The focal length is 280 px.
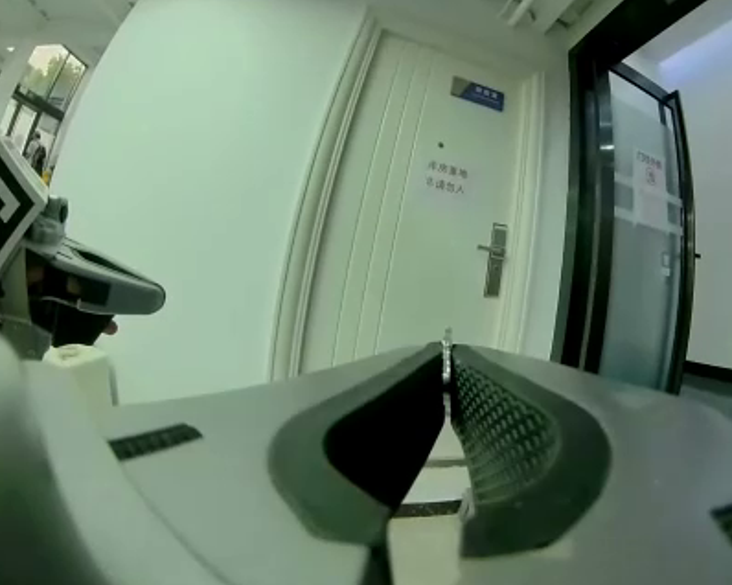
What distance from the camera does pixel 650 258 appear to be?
93.0 cm

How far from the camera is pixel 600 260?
935 millimetres

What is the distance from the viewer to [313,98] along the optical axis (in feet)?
3.353

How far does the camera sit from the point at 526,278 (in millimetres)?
1098

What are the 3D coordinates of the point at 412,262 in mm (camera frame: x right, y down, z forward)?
(191, -123, 1150)

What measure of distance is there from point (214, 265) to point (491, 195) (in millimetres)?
1212

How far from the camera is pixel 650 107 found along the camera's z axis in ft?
2.691

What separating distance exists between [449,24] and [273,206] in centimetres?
127.8

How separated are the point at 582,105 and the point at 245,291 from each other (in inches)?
73.28

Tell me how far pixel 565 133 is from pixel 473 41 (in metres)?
0.721

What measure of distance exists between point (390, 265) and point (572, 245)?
0.860 metres

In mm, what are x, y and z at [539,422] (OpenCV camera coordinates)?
(39, 34, 59)

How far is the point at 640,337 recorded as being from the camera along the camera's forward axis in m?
0.979

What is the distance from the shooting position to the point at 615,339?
0.978 m

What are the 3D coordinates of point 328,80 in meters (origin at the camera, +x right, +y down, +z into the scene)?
(-0.220, -0.894, 1.010)

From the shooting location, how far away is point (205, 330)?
3.714 feet

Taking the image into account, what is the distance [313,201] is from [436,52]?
973 mm

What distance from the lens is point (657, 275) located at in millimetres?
939
